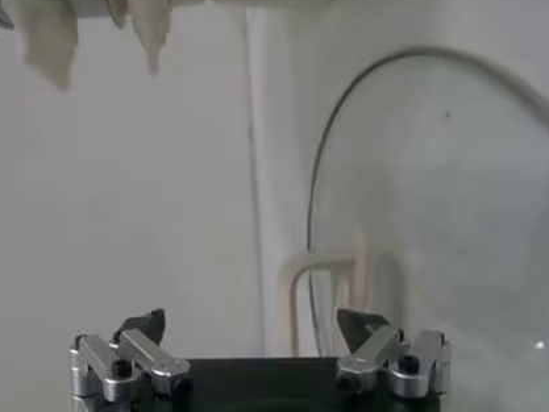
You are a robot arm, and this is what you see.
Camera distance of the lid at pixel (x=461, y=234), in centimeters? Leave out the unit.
20.3
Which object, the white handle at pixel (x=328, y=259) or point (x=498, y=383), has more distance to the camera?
white handle at pixel (x=328, y=259)
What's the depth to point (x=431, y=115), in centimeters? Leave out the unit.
21.7
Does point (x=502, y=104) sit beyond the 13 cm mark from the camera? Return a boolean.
true
